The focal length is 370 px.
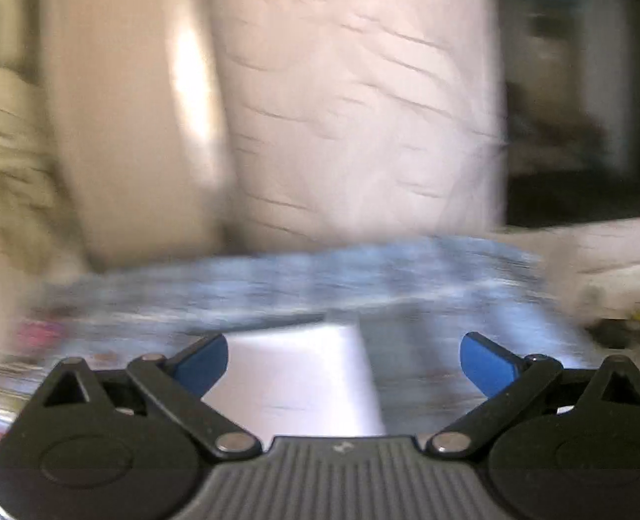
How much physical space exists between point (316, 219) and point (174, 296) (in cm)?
30.0

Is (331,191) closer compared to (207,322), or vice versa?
(207,322)

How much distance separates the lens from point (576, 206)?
560 mm

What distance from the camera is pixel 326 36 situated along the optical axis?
1.737 ft

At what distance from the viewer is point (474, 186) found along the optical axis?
0.64m

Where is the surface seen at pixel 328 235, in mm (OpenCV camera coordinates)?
(16, -46, 706)

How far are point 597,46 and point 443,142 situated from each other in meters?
0.35

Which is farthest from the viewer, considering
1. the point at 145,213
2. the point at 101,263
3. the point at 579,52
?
the point at 101,263

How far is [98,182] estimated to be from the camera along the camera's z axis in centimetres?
61.8

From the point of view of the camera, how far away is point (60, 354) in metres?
0.43

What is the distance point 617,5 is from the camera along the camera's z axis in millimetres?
359

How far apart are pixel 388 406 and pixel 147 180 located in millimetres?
557

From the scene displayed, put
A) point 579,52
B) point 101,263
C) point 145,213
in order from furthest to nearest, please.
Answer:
point 101,263 → point 145,213 → point 579,52

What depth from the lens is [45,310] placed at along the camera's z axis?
541mm

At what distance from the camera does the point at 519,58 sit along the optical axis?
444 millimetres

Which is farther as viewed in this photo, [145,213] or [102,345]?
[145,213]

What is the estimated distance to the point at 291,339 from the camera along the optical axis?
0.40m

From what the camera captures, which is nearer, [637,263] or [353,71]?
[353,71]

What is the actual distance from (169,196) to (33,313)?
1.191 ft

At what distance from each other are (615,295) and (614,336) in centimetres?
10.9

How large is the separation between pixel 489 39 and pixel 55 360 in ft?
2.84

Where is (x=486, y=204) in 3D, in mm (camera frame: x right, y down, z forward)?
(320, -106, 655)

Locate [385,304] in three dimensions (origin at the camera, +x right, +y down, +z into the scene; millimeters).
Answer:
(80, 55, 447)
